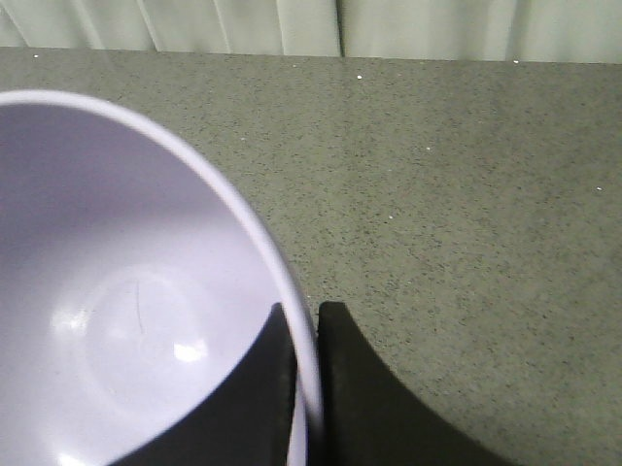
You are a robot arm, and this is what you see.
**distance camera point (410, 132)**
608 mm.

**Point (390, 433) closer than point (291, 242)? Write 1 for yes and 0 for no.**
1

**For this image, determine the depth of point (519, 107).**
612 mm.

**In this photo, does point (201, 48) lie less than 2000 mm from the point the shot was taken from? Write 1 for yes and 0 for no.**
1

